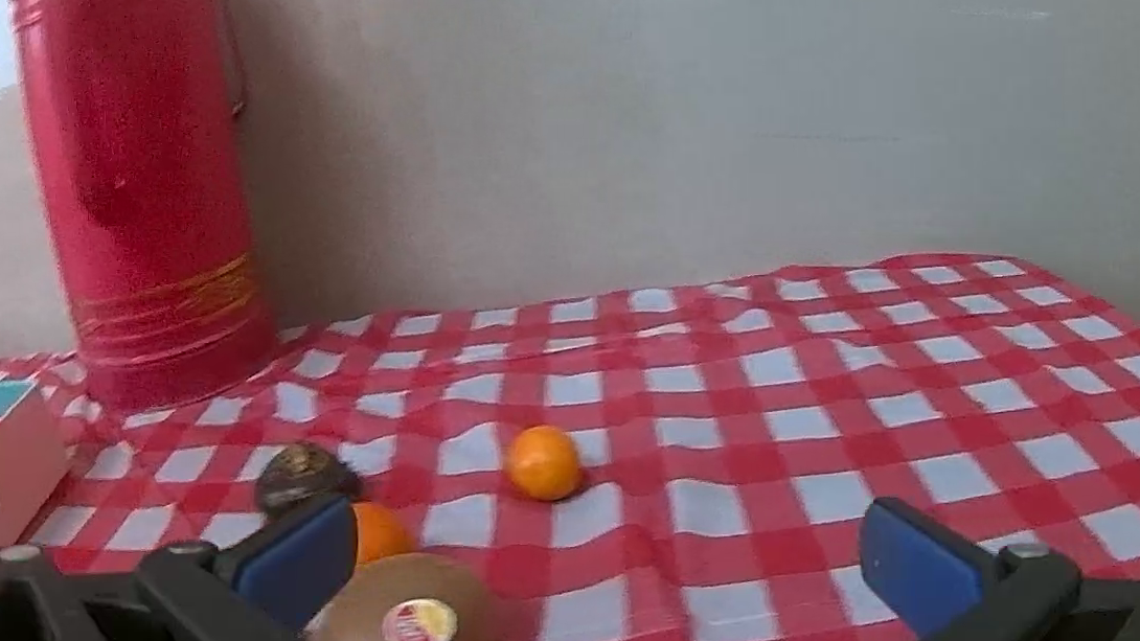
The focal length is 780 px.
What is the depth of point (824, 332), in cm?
46.2
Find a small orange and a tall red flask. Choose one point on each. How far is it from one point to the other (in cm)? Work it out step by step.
Small orange: at (543, 462), depth: about 31.6 cm
Tall red flask: at (144, 143), depth: about 38.8 cm
Offset across the image: about 29.1 cm
Depth offset = 38.8 - 31.6 = 7.2 cm
Total distance = sqrt(offset across the image^2 + depth offset^2) = sqrt(29.1^2 + 7.2^2) = 30.0 cm
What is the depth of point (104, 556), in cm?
29.3
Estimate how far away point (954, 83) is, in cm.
53.5
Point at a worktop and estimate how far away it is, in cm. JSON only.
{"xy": [945, 405], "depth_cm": 36.6}
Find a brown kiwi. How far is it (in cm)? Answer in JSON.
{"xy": [407, 630], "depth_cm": 20.6}
